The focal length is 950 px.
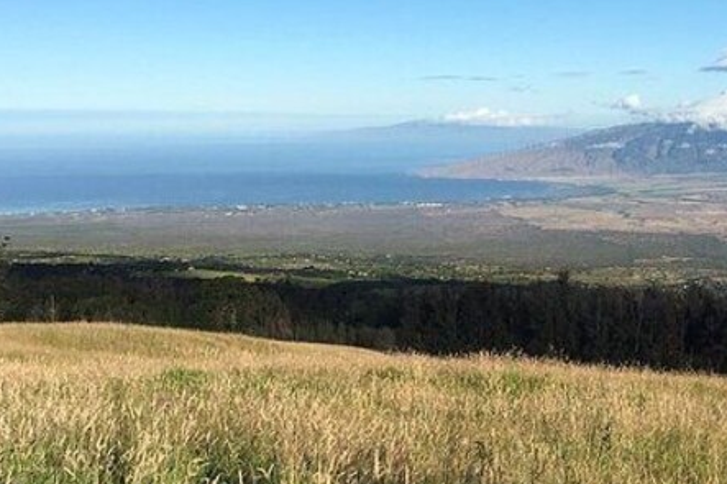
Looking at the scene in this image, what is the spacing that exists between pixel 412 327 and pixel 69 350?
4847 cm

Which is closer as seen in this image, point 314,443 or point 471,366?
point 314,443

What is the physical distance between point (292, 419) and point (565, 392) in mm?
6252

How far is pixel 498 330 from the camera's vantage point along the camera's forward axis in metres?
76.6

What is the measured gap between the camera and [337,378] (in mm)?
14930

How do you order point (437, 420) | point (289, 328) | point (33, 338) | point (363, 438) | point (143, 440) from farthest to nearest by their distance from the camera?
1. point (289, 328)
2. point (33, 338)
3. point (437, 420)
4. point (363, 438)
5. point (143, 440)

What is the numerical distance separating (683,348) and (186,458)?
7118 cm

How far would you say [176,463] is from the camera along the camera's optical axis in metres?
5.71

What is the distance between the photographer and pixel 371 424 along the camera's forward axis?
8067 mm

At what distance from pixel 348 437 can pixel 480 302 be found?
236 feet

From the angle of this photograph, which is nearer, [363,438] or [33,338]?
[363,438]

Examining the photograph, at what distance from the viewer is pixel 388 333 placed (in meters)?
72.0

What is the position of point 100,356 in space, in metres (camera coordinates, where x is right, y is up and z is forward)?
(-6.61, -2.92, 24.49)

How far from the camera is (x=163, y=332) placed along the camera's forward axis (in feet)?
116

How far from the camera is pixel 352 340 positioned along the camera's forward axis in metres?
67.4

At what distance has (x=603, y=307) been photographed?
75244 mm

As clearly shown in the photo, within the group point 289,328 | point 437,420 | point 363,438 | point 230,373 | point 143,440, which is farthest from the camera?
point 289,328

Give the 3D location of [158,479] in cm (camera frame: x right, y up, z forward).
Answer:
(-111, -130, 524)

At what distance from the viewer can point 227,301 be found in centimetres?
7293

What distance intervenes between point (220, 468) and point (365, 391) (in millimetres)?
6069

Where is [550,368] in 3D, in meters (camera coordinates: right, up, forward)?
(3.81, -2.58, 19.10)

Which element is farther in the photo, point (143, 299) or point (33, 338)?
point (143, 299)

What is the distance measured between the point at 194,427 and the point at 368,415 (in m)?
2.17
